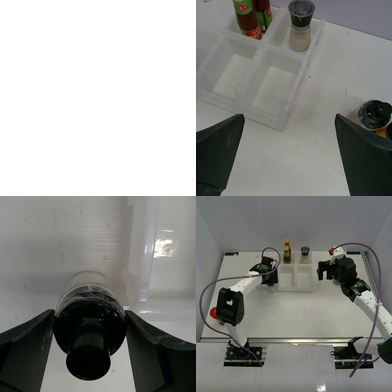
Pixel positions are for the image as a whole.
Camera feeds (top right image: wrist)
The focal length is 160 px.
> From the jaws, how far left or right is the grey-lidded shaker located at [300, 26]?
Just about 1.7 cm to the right.
> Robot, how far forward along the tool axis is the grey-lidded shaker located at [300, 26] from your fingertips?
32.0 cm along the approach axis.
> Tell me how far the end effector's fingertips are from the white divided tray located at [261, 112].
Distance is 25.0 cm.
